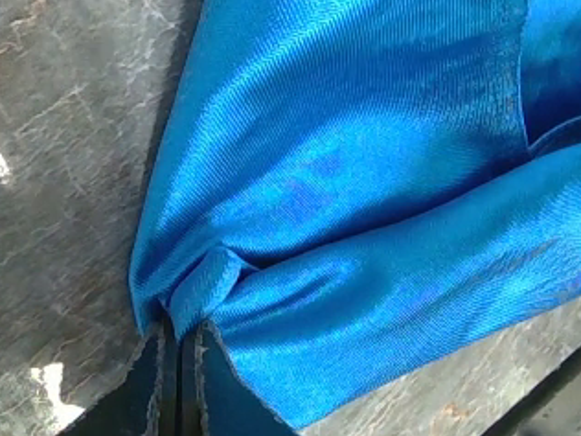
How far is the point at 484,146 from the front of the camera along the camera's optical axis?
0.654 feet

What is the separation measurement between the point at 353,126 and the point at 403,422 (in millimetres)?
134

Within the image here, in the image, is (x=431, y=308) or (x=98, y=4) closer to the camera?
(x=98, y=4)

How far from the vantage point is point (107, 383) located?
0.146 m

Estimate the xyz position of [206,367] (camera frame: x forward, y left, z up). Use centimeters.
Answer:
(11.1, 1.3, -2.3)

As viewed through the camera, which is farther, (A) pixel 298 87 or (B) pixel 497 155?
(B) pixel 497 155

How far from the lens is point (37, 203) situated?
0.117m

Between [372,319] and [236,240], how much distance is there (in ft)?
0.149

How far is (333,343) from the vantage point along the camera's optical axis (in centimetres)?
17.3

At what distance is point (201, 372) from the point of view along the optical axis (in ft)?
0.358

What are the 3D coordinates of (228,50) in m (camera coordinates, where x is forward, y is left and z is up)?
(0.129, 0.011, 0.030)

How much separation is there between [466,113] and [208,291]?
0.085 m

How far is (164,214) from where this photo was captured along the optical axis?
0.134 m

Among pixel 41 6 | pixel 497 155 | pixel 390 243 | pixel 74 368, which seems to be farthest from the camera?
pixel 497 155

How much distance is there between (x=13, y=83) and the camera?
106mm

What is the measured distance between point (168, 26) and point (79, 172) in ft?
0.095

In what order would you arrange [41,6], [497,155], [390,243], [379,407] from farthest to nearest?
[379,407]
[497,155]
[390,243]
[41,6]

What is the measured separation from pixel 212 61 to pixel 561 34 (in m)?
0.129

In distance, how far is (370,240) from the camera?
0.178m

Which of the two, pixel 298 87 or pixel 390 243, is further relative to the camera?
pixel 390 243

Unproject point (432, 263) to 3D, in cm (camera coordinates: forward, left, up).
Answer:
(18.8, -3.5, -1.2)

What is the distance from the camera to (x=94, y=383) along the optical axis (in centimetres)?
14.3
